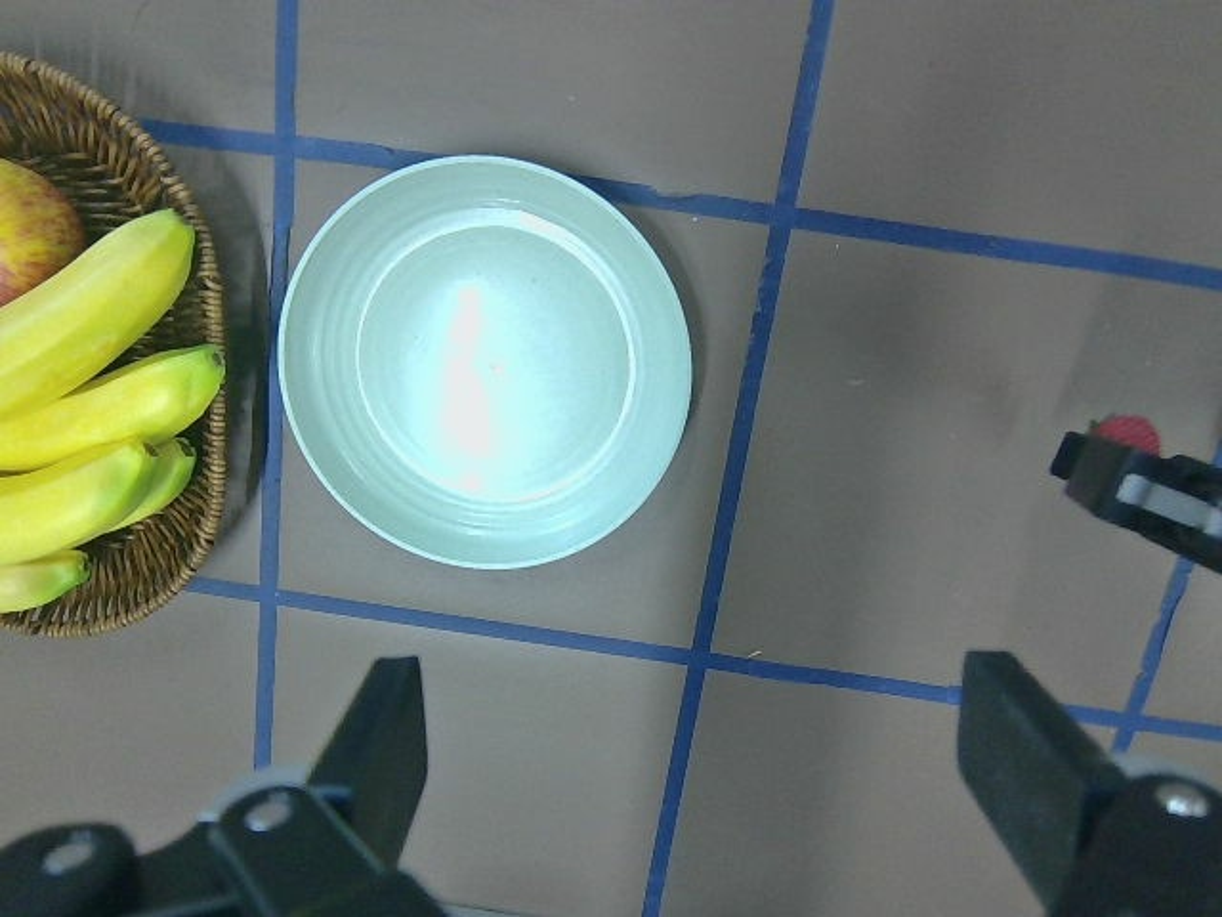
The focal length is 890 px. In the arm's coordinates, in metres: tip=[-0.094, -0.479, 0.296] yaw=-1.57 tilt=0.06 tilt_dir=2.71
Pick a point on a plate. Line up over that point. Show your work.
Plate: at (485, 348)
Where the gripper would land: (677, 387)
Error right in the picture ≈ -0.094 m
Error up in the picture ≈ 0.018 m
Picture right, in the arm's axes = (cos(yaw), sin(yaw)) = (cos(-1.57), sin(-1.57)) = (0.001, -1.000)
Picture up, in the arm's axes = (-sin(yaw), cos(yaw)) = (1.000, 0.001)
Move = error right * picture right + error up * picture up = -0.094 * (0.001, -1.000) + 0.018 * (1.000, 0.001) = (0.018, 0.094) m
New position = tip + move = (-0.094, -0.479) + (0.018, 0.094) = (-0.076, -0.385) m
Length of the move = sqrt(0.018^2 + 0.094^2) = 0.096 m
Lined up to begin with (within 0.02 m)? 0.096 >= 0.02, so no
